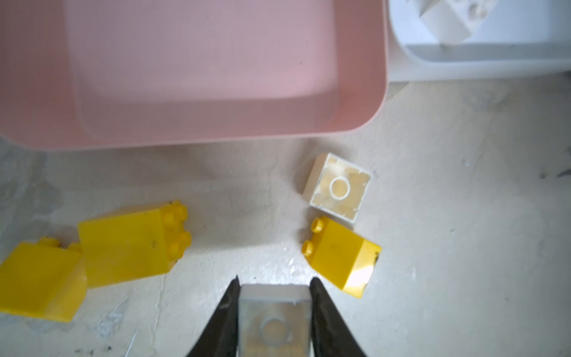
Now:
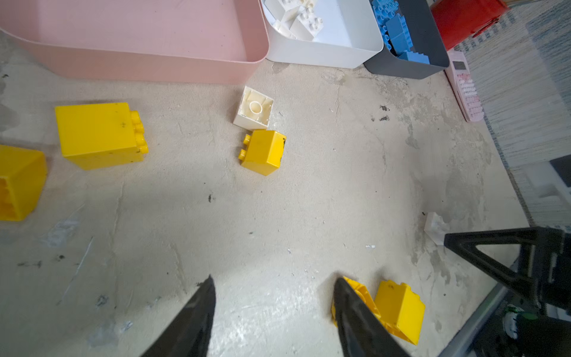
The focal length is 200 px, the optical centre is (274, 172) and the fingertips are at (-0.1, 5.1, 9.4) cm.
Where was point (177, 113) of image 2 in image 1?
[229, 182]
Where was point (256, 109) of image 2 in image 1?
[339, 192]
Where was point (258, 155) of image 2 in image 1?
[333, 268]
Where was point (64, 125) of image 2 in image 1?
[89, 245]
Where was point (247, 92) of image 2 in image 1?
[330, 164]
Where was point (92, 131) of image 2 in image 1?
[121, 253]
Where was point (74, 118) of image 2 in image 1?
[100, 236]
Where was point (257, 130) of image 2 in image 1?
[337, 221]
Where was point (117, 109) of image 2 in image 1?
[147, 222]
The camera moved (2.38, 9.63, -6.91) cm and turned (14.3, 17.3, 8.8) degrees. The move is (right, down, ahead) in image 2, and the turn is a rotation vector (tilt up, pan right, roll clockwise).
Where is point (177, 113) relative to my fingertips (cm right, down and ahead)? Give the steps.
In image 1: (229, 182)
Lens distortion: small
Corrected for the turn = (229, 182) rotated by (-14.3, -17.3, -8.8) degrees = (161, 252)
Parallax in y = 252 − 113 = 139 px
Pixels from centre = 252 − 172 = 80 px
Depth = (focal length × move down − pixels from centre × move ahead) / parallax = (200 × 9.63 − 80 × (-6.91)) / 139 = (1926 − (-552.8)) / 139 = 2478.8 / 139 = 17.8 cm
Right of the camera ≈ -8.6 cm
Down from the camera ≈ -4.9 cm
Offset = (right, down, depth) − fingertips = (-8.6, -4.9, 17.8) − (-0.1, 5.1, 9.4) = (-8.5, -10.0, 8.4) cm
Would closing now pinch that exact spot? no
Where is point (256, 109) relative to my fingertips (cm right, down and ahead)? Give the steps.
In image 1: (339, 192)
Lens distortion: small
Corrected for the turn = (339, 192) rotated by (-14.3, -17.3, -8.8) degrees = (284, 237)
Parallax in y = 237 − 109 = 128 px
Pixels from centre = 237 − 172 = 65 px
Depth = (focal length × move down − pixels from centre × move ahead) / parallax = (200 × 9.63 − 65 × (-6.91)) / 128 = (1926 − (-449.15)) / 128 = 2375.15 / 128 = 18.6 cm
Right of the camera ≈ -1.7 cm
Down from the camera ≈ -5.4 cm
Offset = (right, down, depth) − fingertips = (-1.7, -5.4, 18.6) − (-0.1, 5.1, 9.4) = (-1.6, -10.5, 9.2) cm
Would closing now pinch that exact spot? no
